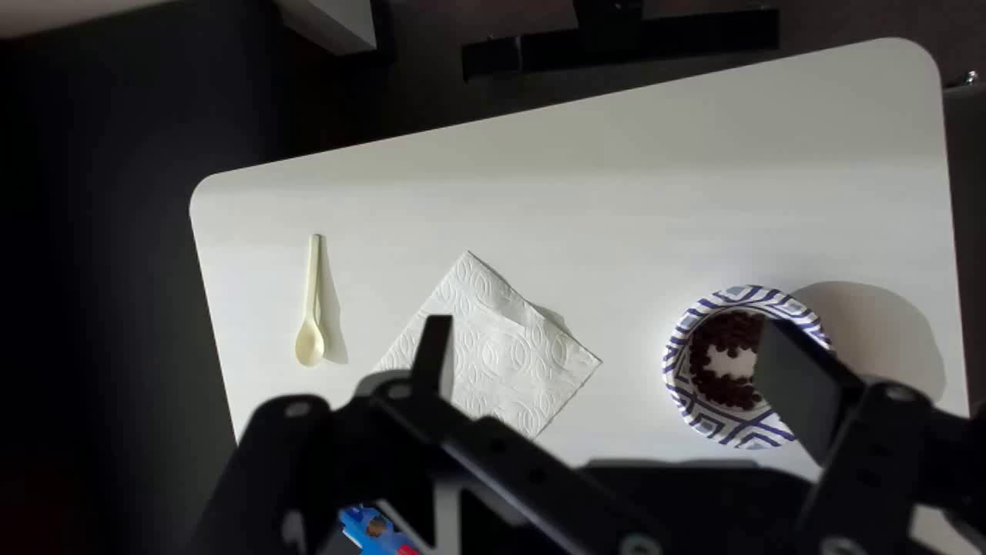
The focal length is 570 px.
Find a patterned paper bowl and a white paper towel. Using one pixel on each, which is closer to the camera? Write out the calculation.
Patterned paper bowl: pixel (682, 385), depth ~ 53.0 cm
White paper towel: pixel (508, 355), depth ~ 58.9 cm
Comparison: 53.0 < 58.9
Closer: patterned paper bowl
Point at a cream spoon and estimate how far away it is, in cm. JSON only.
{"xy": [312, 308], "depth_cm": 63.2}
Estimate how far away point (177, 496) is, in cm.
101.4
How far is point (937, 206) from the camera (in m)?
0.490
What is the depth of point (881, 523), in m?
0.073
